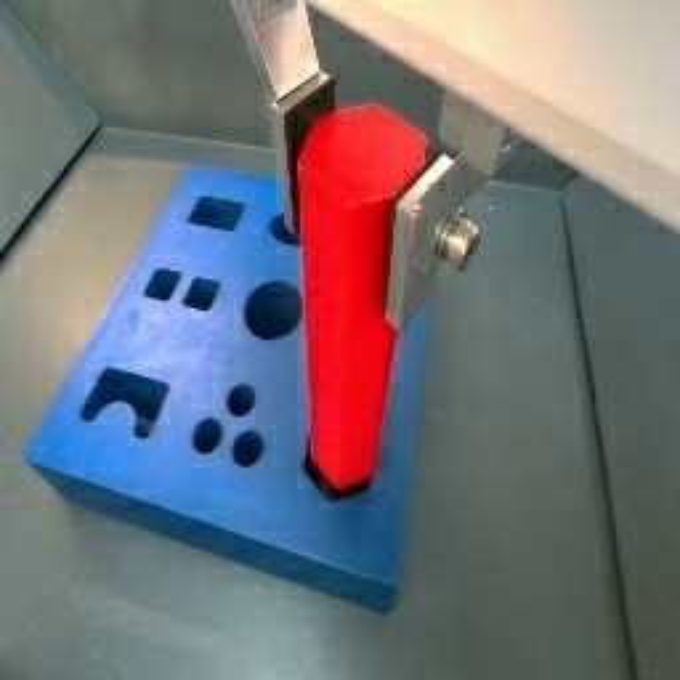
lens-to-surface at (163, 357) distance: 28.0 cm
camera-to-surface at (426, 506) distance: 27.9 cm
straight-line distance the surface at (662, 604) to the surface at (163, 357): 31.9 cm
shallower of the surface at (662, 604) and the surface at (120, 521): The surface at (662, 604)
